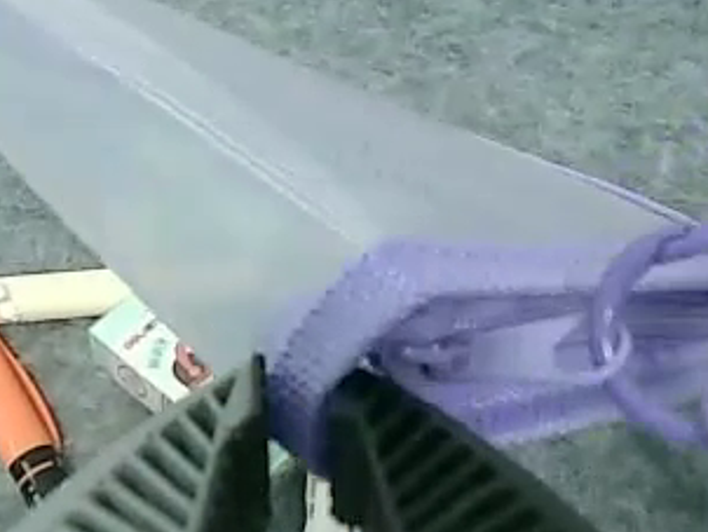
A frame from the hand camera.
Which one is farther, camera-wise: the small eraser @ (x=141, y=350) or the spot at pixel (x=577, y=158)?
The spot at pixel (x=577, y=158)
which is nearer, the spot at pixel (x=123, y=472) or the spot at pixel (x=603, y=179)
The spot at pixel (x=123, y=472)
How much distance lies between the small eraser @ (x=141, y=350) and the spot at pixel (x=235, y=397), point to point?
148 mm
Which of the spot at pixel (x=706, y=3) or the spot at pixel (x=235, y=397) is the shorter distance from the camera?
The spot at pixel (x=235, y=397)
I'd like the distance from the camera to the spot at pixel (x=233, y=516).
105 mm
